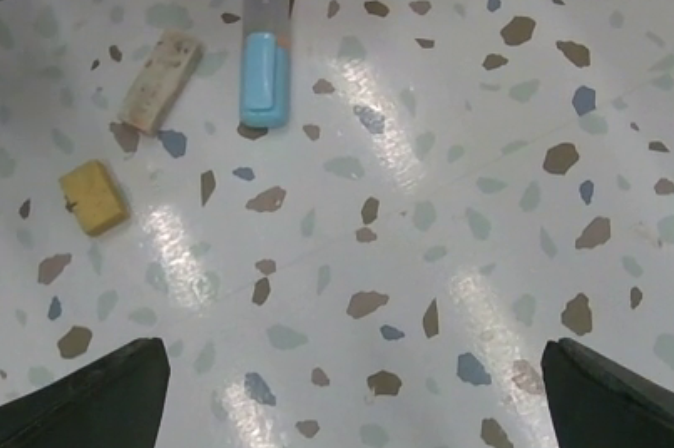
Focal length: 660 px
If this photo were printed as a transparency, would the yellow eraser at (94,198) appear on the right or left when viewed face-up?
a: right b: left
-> b
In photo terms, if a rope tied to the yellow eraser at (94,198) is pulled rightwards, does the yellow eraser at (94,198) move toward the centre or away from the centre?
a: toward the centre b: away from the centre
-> a
